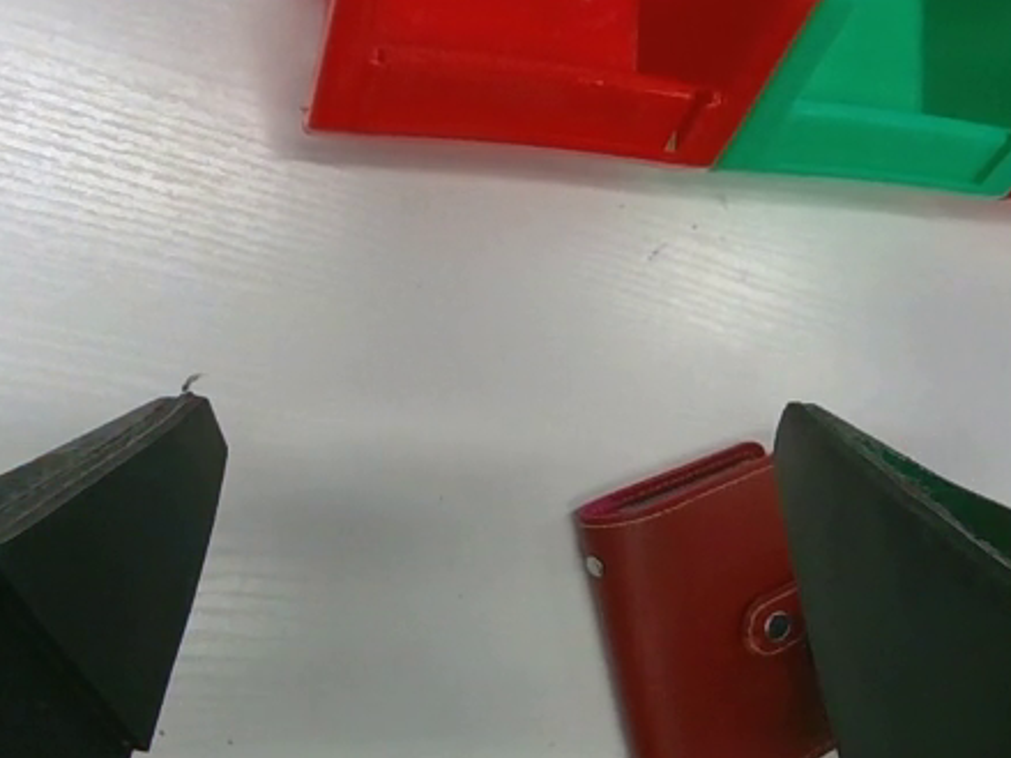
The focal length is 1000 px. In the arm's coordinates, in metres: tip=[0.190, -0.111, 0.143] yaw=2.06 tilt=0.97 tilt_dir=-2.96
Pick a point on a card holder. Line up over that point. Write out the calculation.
Card holder: pixel (685, 544)
Where the gripper would land: (311, 377)
Error right in the image ≈ 0.113 m
Error up in the image ≈ -0.052 m
Image right, in the arm's axes = (cos(yaw), sin(yaw)) = (cos(2.06), sin(2.06)) = (-0.470, 0.883)
Image up, in the arm's axes = (-sin(yaw), cos(yaw)) = (-0.883, -0.470)
Move = error right × image right + error up × image up = 0.113 × (-0.470, 0.883) + (-0.052) × (-0.883, -0.470) = (-0.007, 0.124) m
New position = tip + move = (0.190, -0.111) + (-0.007, 0.124) = (0.183, 0.013) m
Length of the move = √((-0.007)² + 0.124²) = 0.124 m
Already lined up (within 0.02 m)? 0.124 ≥ 0.02, so no
